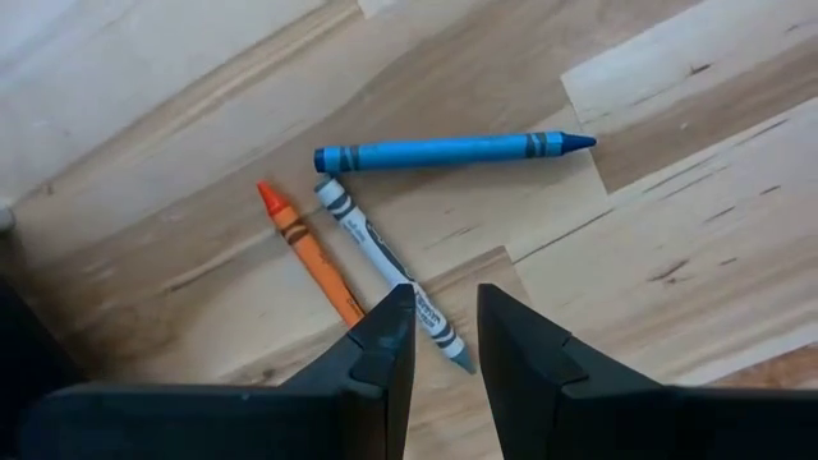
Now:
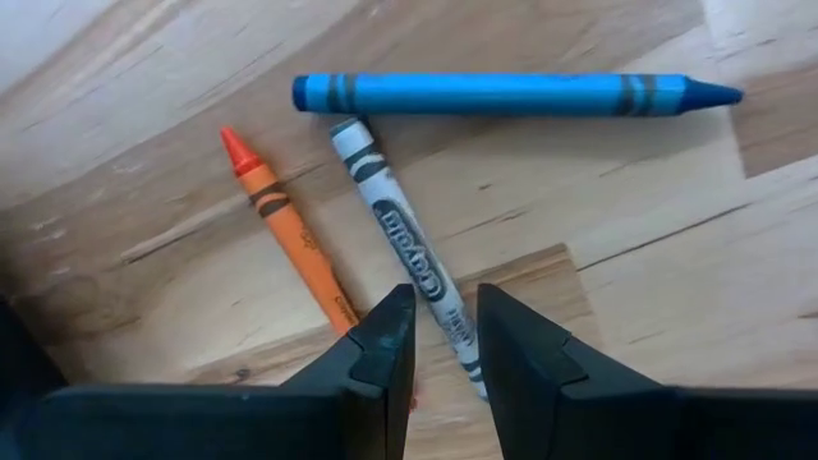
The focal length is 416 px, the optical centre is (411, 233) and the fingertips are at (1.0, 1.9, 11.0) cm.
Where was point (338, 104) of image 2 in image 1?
[347, 166]
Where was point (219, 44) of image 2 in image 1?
[255, 122]
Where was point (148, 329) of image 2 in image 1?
[183, 346]
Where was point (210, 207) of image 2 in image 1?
[244, 241]
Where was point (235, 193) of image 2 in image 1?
[265, 229]
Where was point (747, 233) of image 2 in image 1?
[614, 228]
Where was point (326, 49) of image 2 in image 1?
[335, 123]
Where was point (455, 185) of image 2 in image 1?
[428, 212]
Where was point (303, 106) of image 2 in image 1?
[322, 169]
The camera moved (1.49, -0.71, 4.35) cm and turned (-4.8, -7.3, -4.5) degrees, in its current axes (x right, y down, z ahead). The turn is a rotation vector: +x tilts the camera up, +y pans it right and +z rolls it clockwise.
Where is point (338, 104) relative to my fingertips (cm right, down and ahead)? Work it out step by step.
In image 1: (347, 166)
Lens distortion: small
Corrected for the turn = (347, 166) rotated by (4.8, 7.3, 4.5) degrees = (407, 128)
Shift in x = 407 - 338 = 69 px
Pixels from centre = 407 - 411 = -4 px
Depth = (focal length · move right - pixels from centre · move ahead) / shift = (416 · 1.49 - (-4) · 4.35) / 69 = (619.84 - (-17.4)) / 69 = 637.24 / 69 = 9.2 cm
Right of the camera = (x - centre x) · depth / focal length = (338 - 411) · 9.2 / 416 = -1.6 cm
Down from the camera = (y - centre y) · depth / focal length = (104 - 233) · 9.2 / 416 = -2.9 cm
From the fingertips = (right, down, depth) - fingertips = (-1.6, -2.9, 9.2) - (1.0, 1.9, 11.0) = (-2.6, -4.8, -1.8) cm
Between the fingers? no
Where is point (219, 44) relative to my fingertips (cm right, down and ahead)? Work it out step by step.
In image 1: (255, 122)
Lens distortion: small
Corrected for the turn = (255, 122) rotated by (4.8, 7.3, 4.5) degrees = (320, 79)
Shift in x = 320 - 219 = 101 px
Pixels from centre = 320 - 411 = -91 px
Depth = (focal length · move right - pixels from centre · move ahead) / shift = (416 · 1.49 - (-91) · 4.35) / 101 = (619.84 - (-395.85)) / 101 = 1015.69 / 101 = 10.1 cm
Right of the camera = (x - centre x) · depth / focal length = (219 - 411) · 10.1 / 416 = -4.7 cm
Down from the camera = (y - centre y) · depth / focal length = (44 - 233) · 10.1 / 416 = -4.6 cm
From the fingertips = (right, down, depth) - fingertips = (-4.7, -4.6, 10.1) - (1.0, 1.9, 11.0) = (-5.7, -6.5, -0.9) cm
Between the fingers? no
